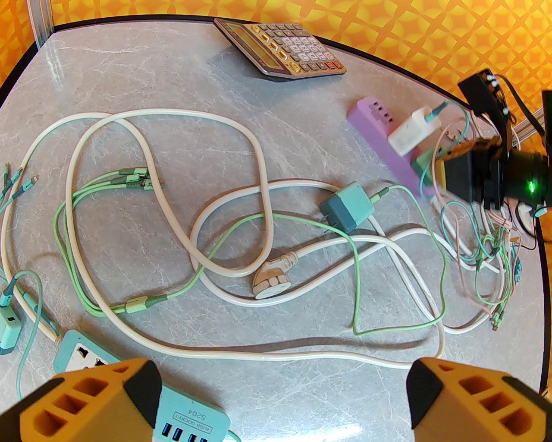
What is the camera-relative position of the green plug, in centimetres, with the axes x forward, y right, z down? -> (33.0, 19.0, -9.1)
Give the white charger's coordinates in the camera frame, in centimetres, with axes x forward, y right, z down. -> (30.9, 16.8, -12.3)
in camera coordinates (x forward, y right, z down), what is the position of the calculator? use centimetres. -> (34.9, 0.6, -26.1)
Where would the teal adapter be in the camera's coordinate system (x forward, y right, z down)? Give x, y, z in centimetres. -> (28.9, 7.2, -2.0)
